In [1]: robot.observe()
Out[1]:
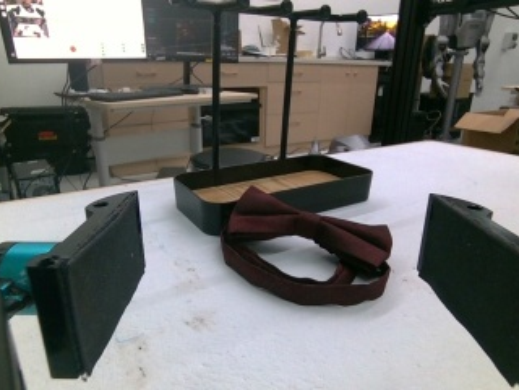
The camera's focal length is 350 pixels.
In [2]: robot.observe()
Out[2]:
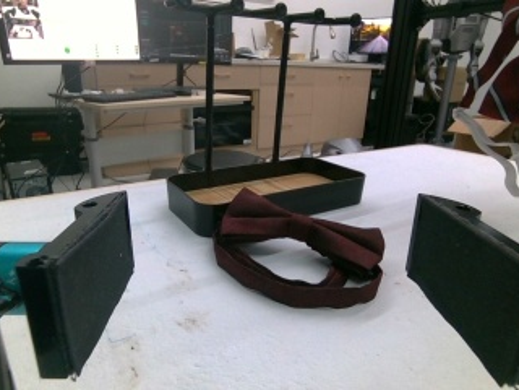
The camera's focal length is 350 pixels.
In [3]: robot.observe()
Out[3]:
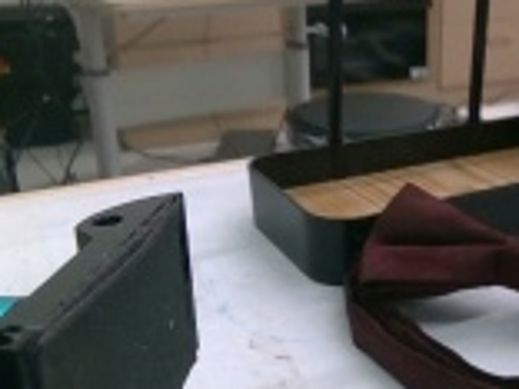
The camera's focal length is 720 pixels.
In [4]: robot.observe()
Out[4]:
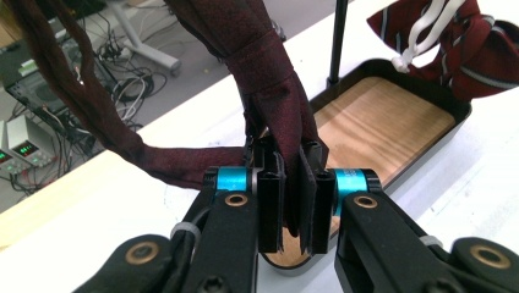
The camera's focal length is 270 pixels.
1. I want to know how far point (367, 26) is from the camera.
33.5 cm
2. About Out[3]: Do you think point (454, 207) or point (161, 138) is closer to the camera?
point (454, 207)
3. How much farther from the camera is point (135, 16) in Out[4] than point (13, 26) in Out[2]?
70.6 cm
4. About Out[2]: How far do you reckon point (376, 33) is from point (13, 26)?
286.9 cm
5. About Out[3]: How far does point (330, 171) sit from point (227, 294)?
11.2 cm
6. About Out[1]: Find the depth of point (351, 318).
20.5 cm
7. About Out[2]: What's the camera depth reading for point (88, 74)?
228.7 cm
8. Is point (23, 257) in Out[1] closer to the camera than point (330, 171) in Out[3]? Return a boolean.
true
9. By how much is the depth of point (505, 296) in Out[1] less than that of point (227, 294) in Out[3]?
23.2 cm
